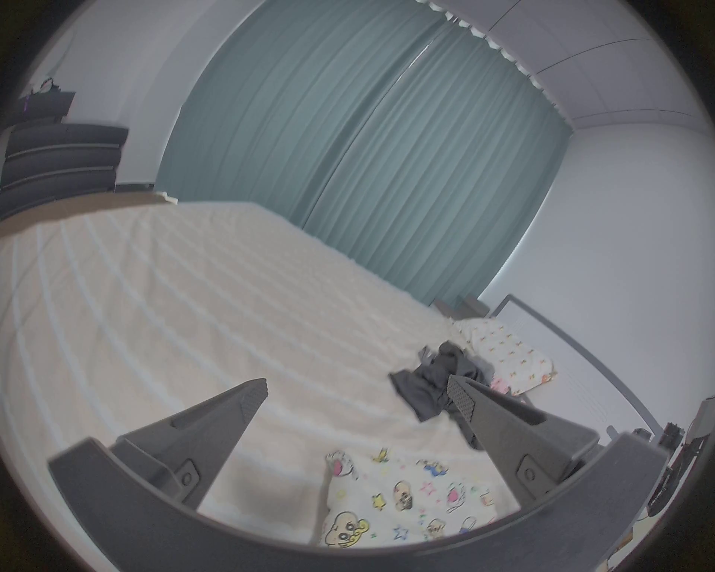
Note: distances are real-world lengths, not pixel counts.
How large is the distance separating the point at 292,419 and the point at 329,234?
1.353 meters

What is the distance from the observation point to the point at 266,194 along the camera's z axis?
4.399 feet

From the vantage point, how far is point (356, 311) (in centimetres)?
66.3

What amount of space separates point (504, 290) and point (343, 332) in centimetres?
158.1

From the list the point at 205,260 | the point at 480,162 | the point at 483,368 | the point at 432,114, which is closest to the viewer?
the point at 205,260

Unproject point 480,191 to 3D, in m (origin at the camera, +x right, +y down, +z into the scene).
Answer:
(1.007, -0.768, 1.303)

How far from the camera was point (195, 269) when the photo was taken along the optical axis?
36.6 centimetres

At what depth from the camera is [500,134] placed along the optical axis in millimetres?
1098

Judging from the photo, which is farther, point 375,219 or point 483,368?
point 375,219

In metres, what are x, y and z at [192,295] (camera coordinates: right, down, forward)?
(-0.322, 0.018, 0.310)

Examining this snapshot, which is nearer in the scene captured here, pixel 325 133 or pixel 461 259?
pixel 325 133

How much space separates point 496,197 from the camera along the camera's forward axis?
131.7 cm

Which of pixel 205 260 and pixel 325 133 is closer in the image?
pixel 205 260

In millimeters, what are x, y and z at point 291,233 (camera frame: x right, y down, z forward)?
(-350, -285, 1001)

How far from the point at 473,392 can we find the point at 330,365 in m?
0.350

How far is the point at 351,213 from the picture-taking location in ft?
4.570

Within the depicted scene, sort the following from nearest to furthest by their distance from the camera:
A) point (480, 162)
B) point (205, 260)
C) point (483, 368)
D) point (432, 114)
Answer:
point (205, 260) → point (483, 368) → point (432, 114) → point (480, 162)

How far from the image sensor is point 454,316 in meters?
1.539

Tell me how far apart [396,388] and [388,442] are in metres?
0.144

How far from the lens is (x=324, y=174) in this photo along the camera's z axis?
1.288 meters

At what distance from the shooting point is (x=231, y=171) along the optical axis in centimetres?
126.2

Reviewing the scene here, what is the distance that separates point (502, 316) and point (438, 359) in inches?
46.29

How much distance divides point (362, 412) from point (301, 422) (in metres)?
0.122
